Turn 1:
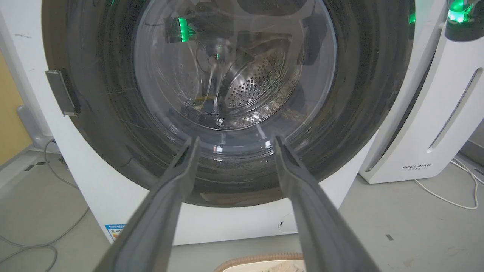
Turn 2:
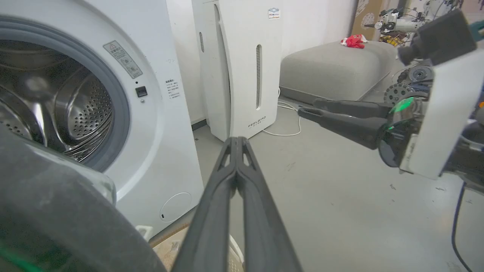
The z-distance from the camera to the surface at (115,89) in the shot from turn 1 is 0.26 m.
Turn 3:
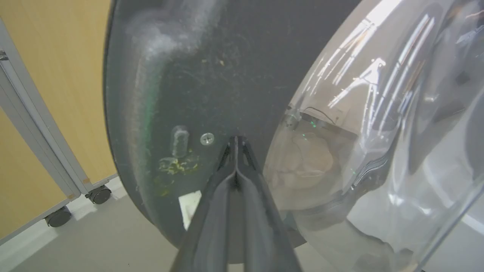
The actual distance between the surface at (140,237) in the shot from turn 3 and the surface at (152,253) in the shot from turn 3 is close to 0.07 m.
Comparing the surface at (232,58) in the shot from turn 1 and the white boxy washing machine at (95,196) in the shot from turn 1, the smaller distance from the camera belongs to the surface at (232,58) in the shot from turn 1.
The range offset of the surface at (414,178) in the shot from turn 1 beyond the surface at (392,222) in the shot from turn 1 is 0.15 m.
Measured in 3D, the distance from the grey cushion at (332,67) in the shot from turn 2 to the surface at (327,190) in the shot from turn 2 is 0.79 m.
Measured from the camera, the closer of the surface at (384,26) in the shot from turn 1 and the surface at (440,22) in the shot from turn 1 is the surface at (384,26) in the shot from turn 1.
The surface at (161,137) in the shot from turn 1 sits 0.32 m from the camera.
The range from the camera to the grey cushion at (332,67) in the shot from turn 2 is 1.15 m.
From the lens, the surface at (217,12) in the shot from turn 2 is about 0.65 m away.
